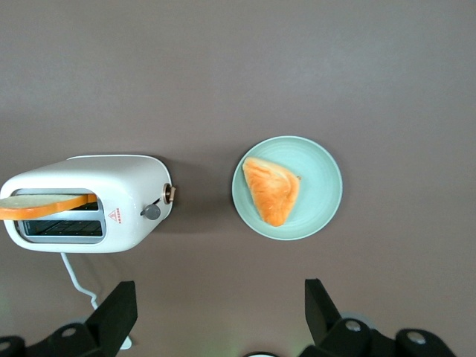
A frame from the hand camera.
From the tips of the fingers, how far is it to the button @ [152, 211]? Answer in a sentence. The gap from the gripper tips to the button @ [152, 211] is around 296 mm.
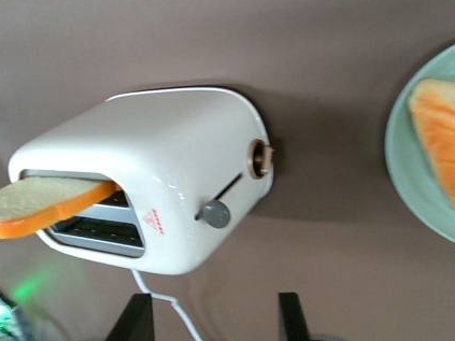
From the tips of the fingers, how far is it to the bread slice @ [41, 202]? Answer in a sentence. The gap from the gripper tips to the bread slice @ [41, 202] is around 231 mm.
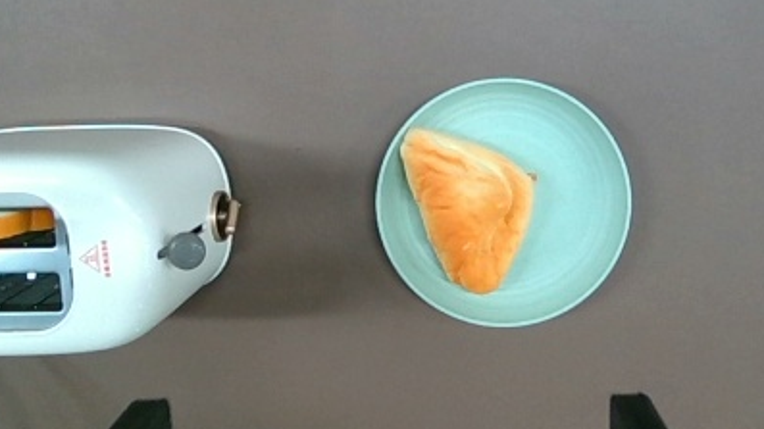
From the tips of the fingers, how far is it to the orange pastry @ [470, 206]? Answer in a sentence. The gap from the gripper tips to the orange pastry @ [470, 206] is around 399 mm.
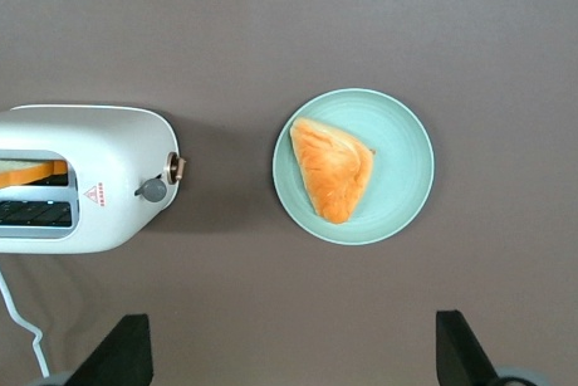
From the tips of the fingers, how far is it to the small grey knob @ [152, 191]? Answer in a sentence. The gap from the gripper tips to the small grey knob @ [152, 191] is around 360 mm.
